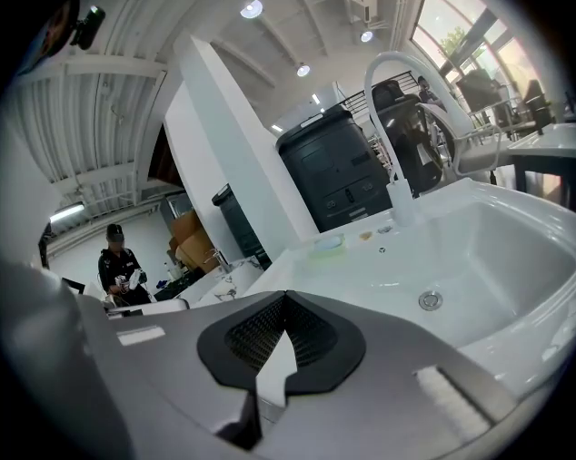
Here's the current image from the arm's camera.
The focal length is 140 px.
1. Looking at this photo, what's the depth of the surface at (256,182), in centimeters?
55.0cm
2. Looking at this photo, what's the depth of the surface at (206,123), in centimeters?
53.6cm
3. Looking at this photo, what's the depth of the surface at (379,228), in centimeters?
35.9cm
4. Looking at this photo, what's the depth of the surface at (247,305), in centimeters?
8.1cm
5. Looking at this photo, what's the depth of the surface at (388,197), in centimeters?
67.3cm
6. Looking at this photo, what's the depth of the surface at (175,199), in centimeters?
175.7cm
